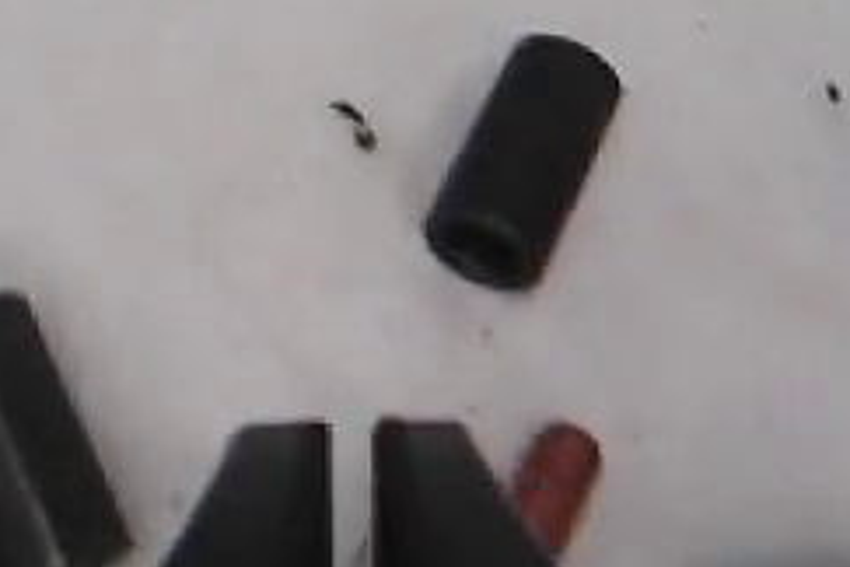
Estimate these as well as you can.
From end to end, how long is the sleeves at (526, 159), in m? 0.038
